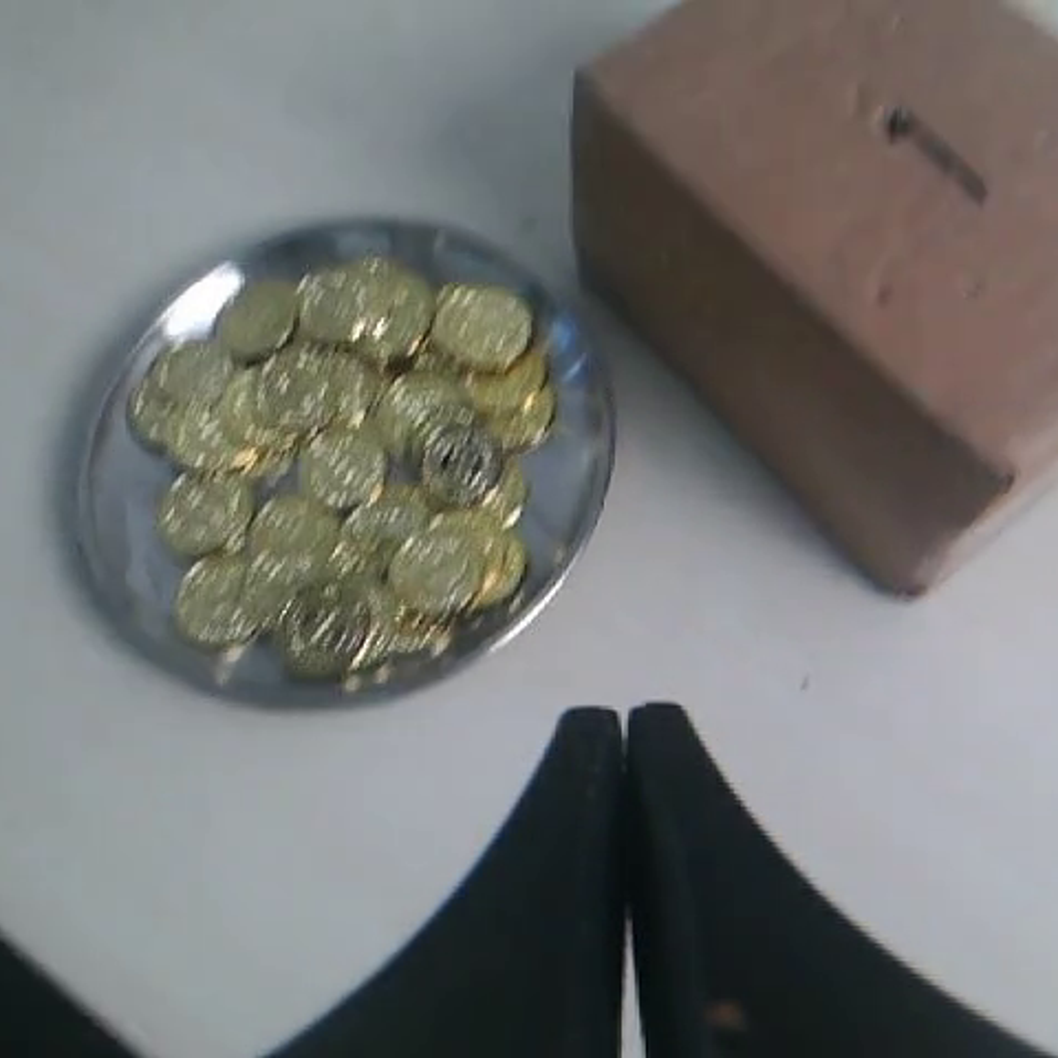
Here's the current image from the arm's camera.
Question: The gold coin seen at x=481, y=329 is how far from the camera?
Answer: Approximately 43 centimetres.

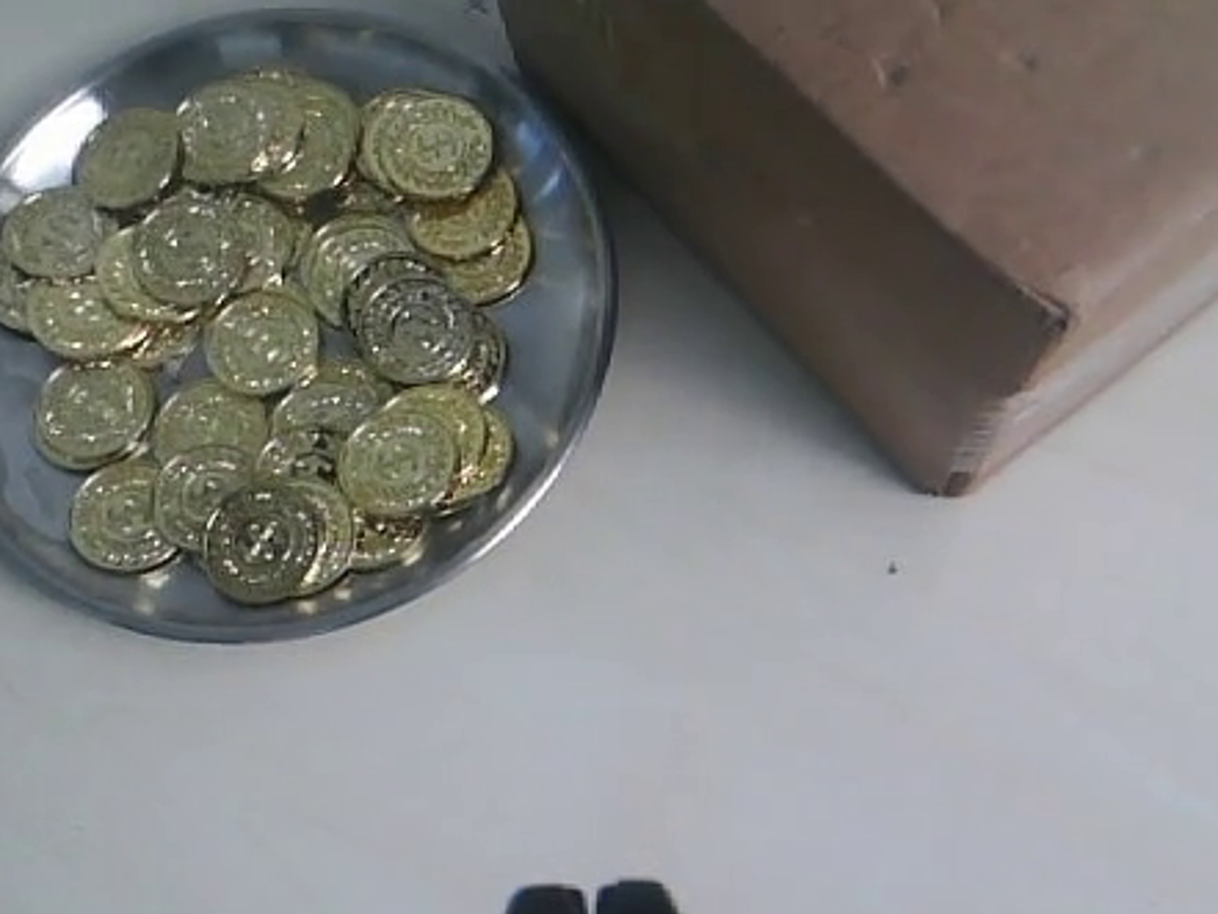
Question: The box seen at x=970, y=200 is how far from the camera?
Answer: Approximately 28 centimetres.

